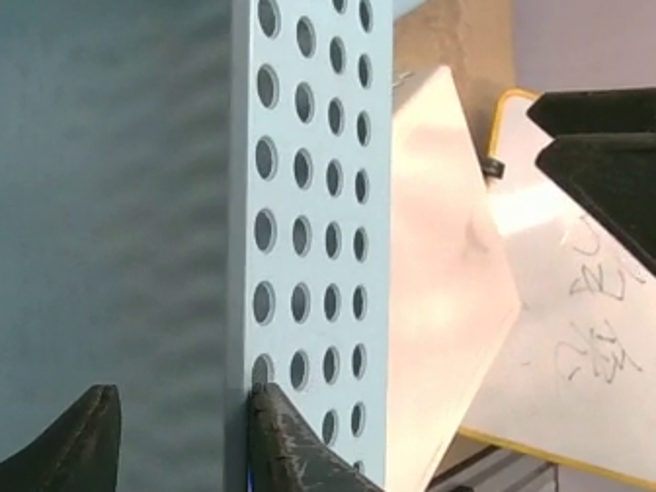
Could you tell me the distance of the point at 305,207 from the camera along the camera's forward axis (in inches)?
6.75

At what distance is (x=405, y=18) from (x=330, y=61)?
44.0 cm

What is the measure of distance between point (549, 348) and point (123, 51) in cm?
48.1

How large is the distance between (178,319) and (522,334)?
45.2 centimetres

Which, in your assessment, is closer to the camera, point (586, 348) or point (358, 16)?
point (358, 16)

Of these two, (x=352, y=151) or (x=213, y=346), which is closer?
(x=352, y=151)

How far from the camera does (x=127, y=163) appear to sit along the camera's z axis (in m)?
0.246

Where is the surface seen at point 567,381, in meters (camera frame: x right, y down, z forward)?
(0.190, 0.110, 0.636)

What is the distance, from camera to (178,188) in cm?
23.6

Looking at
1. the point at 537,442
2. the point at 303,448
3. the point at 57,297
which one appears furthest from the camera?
the point at 537,442

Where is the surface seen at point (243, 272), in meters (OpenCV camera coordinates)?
(-0.017, 0.005, 0.147)

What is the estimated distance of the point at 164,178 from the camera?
0.784ft

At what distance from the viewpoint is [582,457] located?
24.49 inches

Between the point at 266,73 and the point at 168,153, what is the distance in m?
0.087

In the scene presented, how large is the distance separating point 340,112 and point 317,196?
1.03 inches

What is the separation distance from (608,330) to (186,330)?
51.5cm

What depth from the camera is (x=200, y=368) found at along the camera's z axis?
0.735 ft

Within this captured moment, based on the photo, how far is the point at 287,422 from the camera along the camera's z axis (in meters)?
0.117

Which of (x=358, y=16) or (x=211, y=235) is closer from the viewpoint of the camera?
(x=358, y=16)

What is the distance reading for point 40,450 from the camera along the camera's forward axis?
10.0 cm

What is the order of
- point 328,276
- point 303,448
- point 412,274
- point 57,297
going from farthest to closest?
point 412,274 > point 57,297 > point 328,276 > point 303,448

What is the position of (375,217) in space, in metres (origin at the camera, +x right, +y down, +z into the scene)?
(0.012, -0.007, 0.204)

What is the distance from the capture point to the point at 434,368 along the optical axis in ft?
1.498
